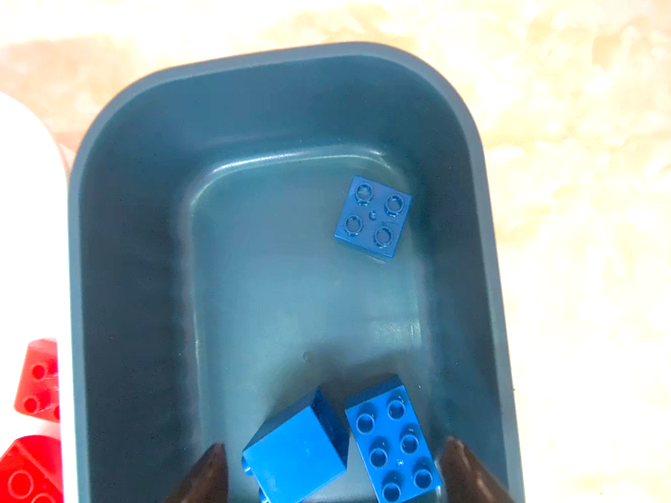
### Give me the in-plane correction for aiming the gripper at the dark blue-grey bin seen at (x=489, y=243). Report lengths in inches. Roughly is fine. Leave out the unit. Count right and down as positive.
(2, -2)

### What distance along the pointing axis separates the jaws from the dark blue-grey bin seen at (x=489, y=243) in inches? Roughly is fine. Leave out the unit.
2

